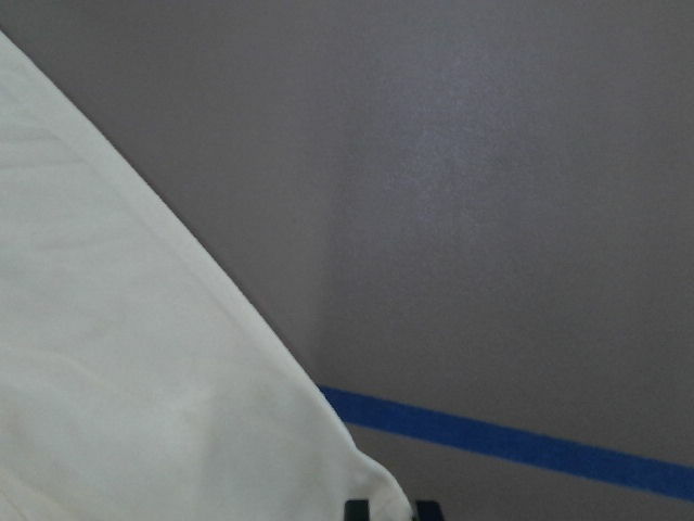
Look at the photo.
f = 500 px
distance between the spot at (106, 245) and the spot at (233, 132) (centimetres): 6.5
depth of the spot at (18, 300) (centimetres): 18.4
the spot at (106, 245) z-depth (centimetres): 18.8
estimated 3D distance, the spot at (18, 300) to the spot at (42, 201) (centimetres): 4.0
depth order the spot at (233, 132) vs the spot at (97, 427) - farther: spot at (233, 132)
